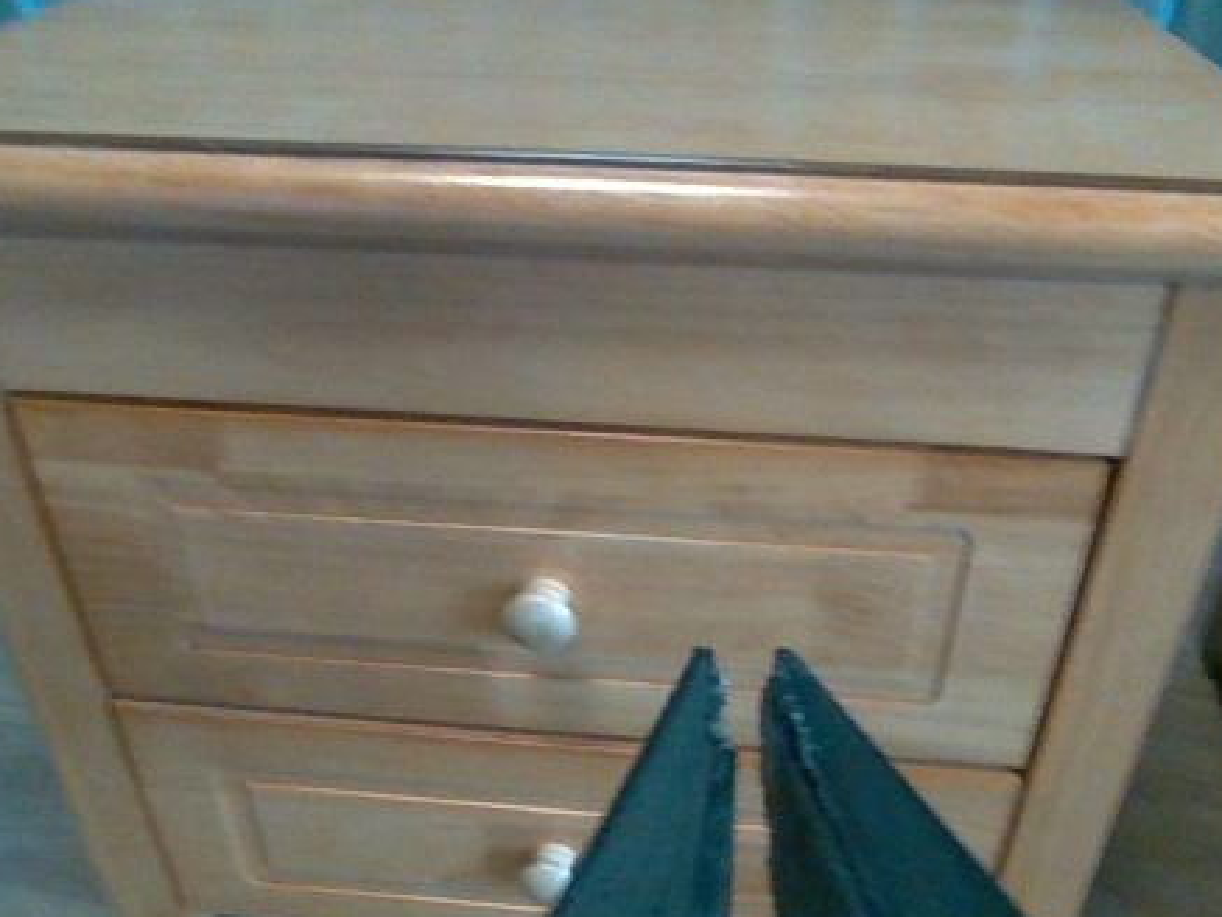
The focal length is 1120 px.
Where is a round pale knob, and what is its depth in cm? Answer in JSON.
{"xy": [543, 619], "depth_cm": 38.5}
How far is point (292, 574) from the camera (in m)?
0.41
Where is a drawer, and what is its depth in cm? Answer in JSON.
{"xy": [264, 557], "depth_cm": 40.2}
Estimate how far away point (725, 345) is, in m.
0.33
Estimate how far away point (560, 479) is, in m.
0.37
